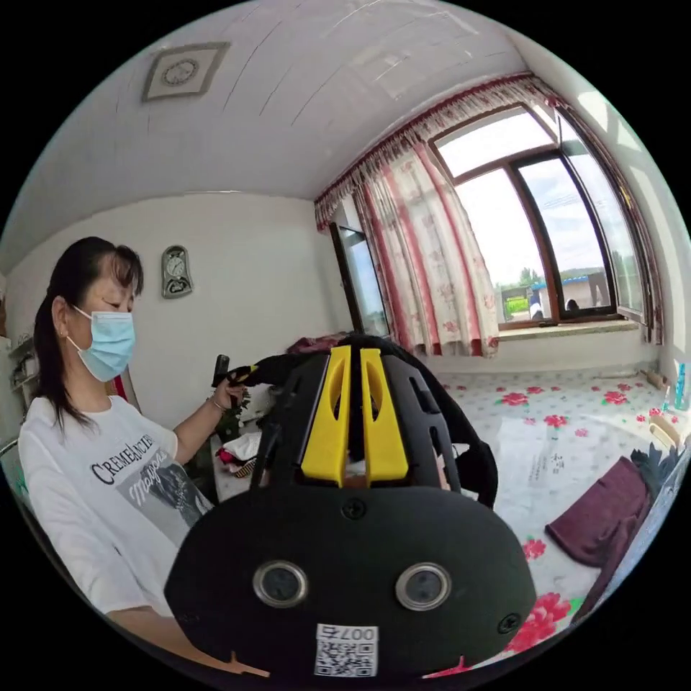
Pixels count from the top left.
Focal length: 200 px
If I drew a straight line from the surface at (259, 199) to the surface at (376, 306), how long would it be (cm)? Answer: 207.0
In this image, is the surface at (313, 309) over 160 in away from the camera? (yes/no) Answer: No
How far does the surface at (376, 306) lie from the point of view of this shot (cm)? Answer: 231.8
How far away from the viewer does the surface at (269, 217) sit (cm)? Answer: 209.0
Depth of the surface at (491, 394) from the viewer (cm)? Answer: 126.3
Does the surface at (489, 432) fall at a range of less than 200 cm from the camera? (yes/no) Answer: Yes
